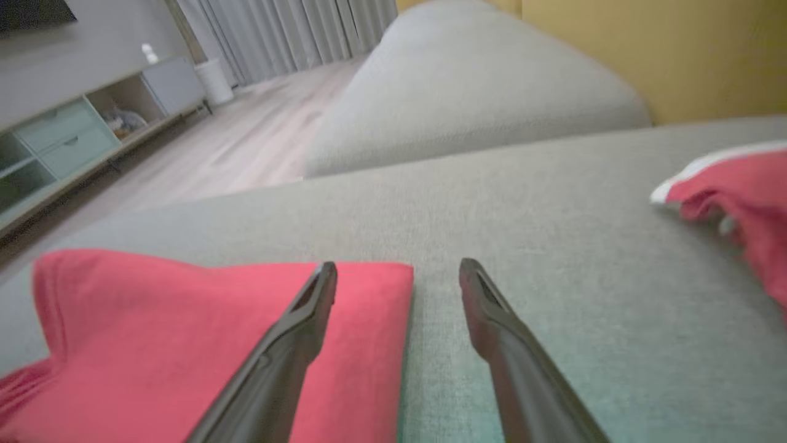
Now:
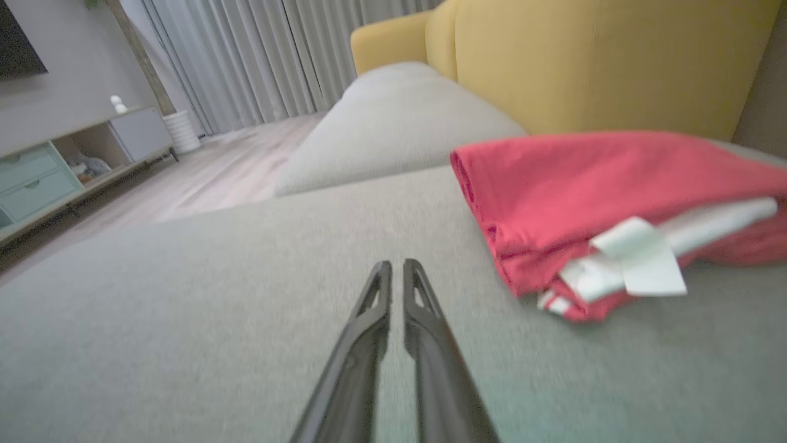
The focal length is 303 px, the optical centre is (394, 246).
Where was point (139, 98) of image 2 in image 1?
[170, 45]
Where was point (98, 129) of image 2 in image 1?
[130, 81]
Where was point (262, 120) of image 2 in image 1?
[295, 68]
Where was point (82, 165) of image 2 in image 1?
[118, 119]
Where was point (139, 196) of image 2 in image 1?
[175, 152]
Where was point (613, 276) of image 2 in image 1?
out of view
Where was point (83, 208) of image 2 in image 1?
[124, 164]
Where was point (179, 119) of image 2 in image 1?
[211, 68]
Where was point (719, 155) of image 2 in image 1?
out of view
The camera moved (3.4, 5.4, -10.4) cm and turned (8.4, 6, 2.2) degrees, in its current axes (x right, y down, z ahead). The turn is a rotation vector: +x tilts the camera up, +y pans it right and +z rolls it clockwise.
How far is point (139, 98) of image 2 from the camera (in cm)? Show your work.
Match in image 1: (170, 45)
Lens distortion: too large to triangulate
Estimated depth ~ 266.3 cm
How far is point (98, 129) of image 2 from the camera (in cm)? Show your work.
Match in image 1: (130, 81)
Lens distortion: too large to triangulate
Estimated depth ~ 206.0 cm
